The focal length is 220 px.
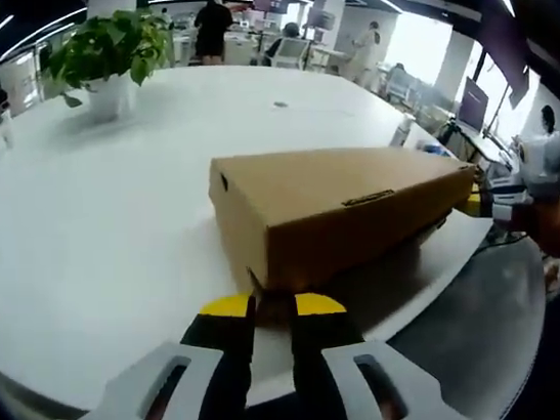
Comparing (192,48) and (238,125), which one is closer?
(238,125)

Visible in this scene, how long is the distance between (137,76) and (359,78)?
3.83 metres

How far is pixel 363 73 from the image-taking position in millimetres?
3024

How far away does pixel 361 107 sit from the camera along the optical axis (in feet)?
2.46

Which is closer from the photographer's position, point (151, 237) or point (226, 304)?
point (226, 304)

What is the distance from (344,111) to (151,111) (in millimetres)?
606

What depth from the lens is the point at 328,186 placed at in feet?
0.40

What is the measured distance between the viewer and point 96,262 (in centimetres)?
19.0

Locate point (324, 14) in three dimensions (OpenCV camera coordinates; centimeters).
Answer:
(78.7, -325.9, 247.3)

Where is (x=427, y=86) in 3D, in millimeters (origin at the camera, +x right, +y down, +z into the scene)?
(2891, -2311, 2939)

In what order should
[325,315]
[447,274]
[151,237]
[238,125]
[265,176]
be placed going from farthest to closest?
[238,125], [447,274], [151,237], [265,176], [325,315]

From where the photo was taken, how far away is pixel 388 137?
58.5 cm

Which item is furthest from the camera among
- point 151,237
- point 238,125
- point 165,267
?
point 238,125

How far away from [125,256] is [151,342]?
4.30 inches

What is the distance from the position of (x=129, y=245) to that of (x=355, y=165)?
0.27m

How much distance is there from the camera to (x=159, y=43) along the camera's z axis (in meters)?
0.36

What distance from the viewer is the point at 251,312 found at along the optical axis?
0.09 meters

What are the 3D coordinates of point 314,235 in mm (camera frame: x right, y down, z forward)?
(16, 12, 99)

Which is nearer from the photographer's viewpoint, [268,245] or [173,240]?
[268,245]

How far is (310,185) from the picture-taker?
12.4 cm

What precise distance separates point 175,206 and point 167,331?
0.17 m

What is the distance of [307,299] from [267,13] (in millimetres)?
3737

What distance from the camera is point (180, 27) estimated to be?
3510 millimetres
